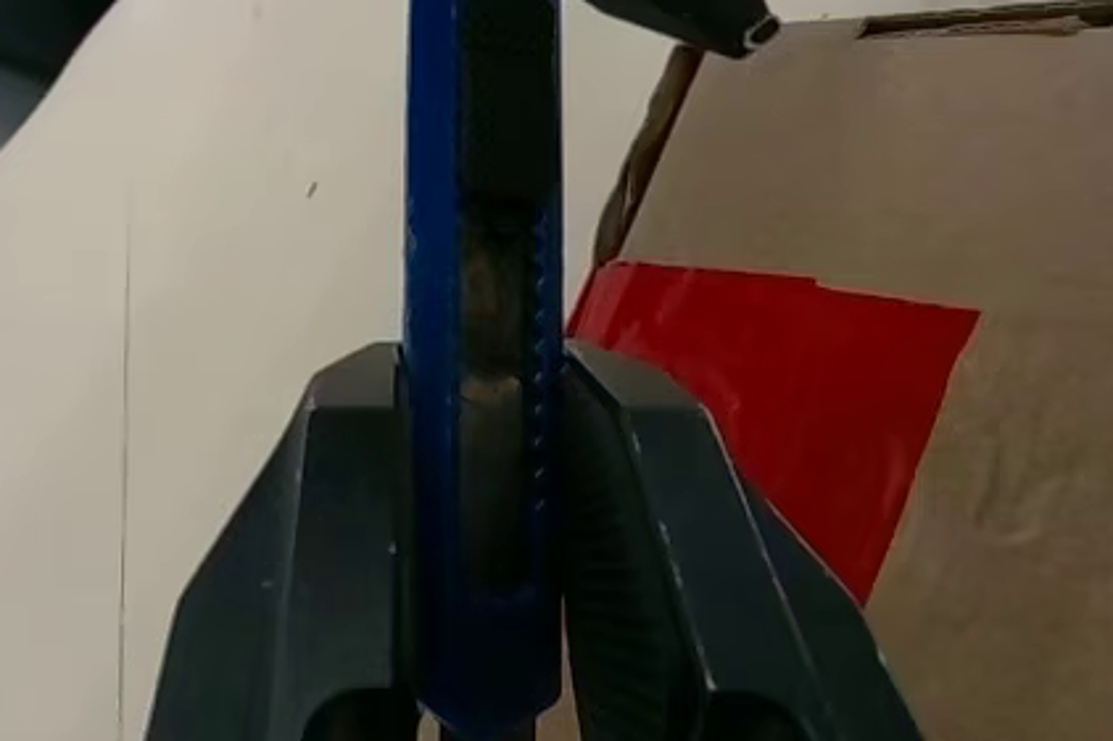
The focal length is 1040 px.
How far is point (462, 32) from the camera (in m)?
0.09
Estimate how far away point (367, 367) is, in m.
0.09
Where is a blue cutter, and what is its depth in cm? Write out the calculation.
Position in the image: (478, 207)
Endpoints: (407, 209), (560, 210)
Span in pixels = sqrt((560 - 407)^2 + (210 - 209)^2) = 153 px
Physical span ≈ 1.3 cm
Depth = focal length * physical span / span in pixels = 1040 * 1.3 / 153 = 8.8 cm
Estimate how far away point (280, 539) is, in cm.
6.9
